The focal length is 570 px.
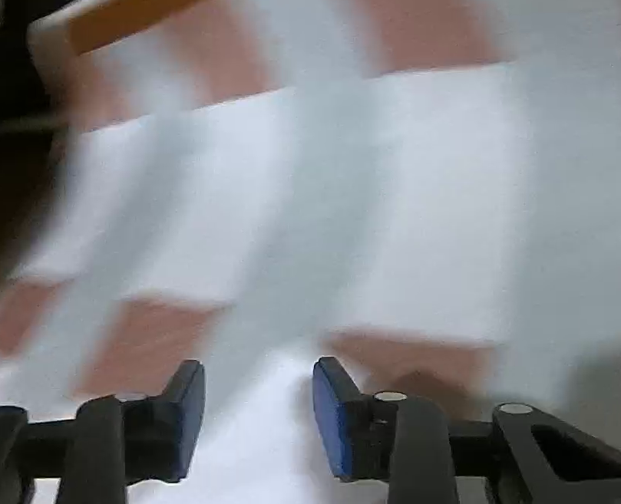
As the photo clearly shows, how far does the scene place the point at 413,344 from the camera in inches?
8.32

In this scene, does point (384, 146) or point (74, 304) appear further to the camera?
point (74, 304)

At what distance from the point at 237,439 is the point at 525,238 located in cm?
13.8

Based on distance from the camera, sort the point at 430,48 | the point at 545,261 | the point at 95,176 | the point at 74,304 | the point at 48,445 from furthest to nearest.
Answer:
1. the point at 95,176
2. the point at 74,304
3. the point at 430,48
4. the point at 545,261
5. the point at 48,445

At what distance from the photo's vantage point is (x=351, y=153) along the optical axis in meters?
0.280

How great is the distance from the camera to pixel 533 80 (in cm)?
21.7

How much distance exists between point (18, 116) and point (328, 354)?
0.400 metres

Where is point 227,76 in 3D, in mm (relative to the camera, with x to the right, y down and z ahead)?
(-48, -103, 322)

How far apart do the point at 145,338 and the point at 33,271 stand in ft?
0.468

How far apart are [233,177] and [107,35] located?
0.433ft

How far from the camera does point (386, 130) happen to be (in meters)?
0.270

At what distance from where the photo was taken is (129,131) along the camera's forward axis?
0.401 meters

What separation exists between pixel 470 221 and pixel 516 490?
170 mm

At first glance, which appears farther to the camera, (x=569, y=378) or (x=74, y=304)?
(x=74, y=304)

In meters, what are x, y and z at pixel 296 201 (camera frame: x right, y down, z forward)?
(-0.007, -0.026, 0.290)

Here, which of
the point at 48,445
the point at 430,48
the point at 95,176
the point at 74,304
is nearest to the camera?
the point at 48,445

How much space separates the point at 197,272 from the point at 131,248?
0.063m

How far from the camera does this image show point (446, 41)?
23.2cm

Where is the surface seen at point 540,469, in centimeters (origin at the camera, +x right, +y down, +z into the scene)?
(3.3, 3.0, 7.1)

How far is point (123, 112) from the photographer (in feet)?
1.301

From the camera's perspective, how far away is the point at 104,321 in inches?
11.62

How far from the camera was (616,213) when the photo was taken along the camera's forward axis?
19.8 centimetres

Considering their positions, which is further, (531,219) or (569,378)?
(531,219)
